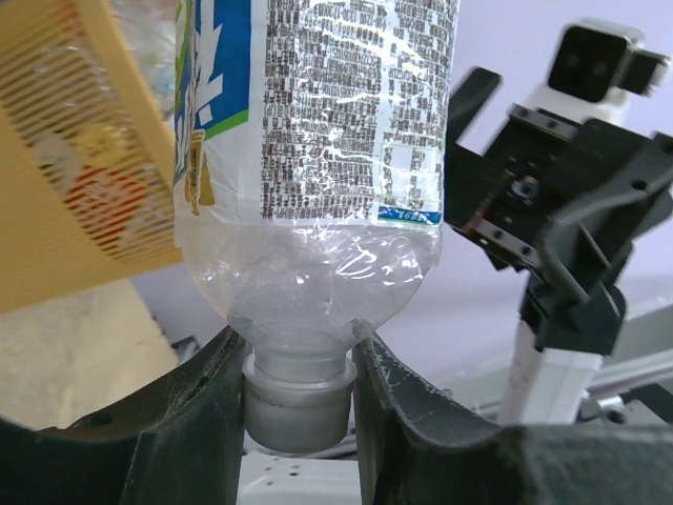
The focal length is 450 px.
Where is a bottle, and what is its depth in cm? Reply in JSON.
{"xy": [313, 79], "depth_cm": 8.7}
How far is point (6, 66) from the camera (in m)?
0.29
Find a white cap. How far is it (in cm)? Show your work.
Position in the image: (294, 410)
Opposite edges: (244, 403), (349, 406)
Apparent span = sqrt((349 - 244)^2 + (406 - 403)^2) = 105 px
Real span ≈ 2.6 cm
Depth = focal length * real span / apparent span = 450 * 2.6 / 105 = 11.1 cm
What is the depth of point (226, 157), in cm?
9.0
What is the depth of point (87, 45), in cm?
27.6
